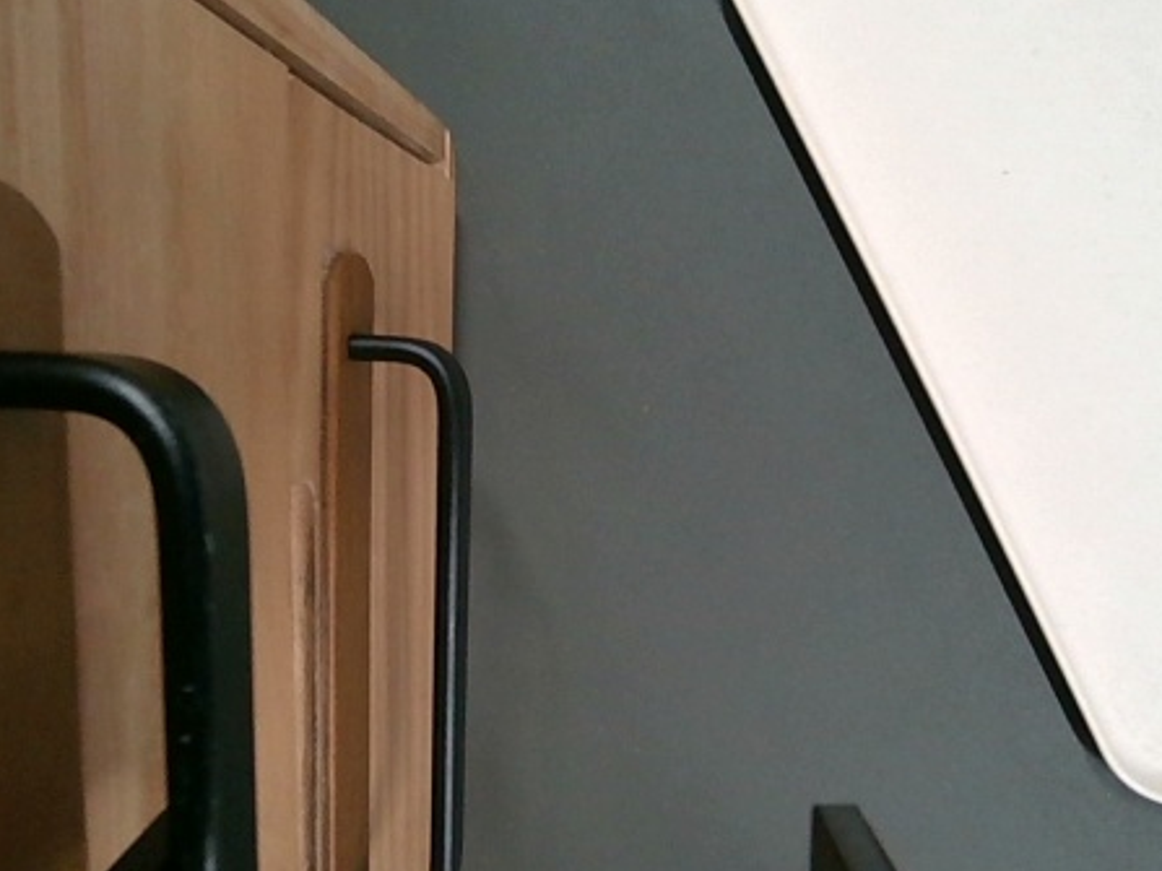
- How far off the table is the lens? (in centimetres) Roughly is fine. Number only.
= 39
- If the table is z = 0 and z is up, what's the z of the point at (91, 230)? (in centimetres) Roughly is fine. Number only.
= 25
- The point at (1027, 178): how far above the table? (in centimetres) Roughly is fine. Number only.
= 0
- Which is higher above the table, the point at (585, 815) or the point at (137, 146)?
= point at (137, 146)
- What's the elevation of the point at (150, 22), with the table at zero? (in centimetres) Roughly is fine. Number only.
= 23
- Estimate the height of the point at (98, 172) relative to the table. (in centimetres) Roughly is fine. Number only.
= 24
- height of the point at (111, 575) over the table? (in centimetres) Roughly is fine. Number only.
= 25
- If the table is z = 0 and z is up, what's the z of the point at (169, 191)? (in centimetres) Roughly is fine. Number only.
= 22
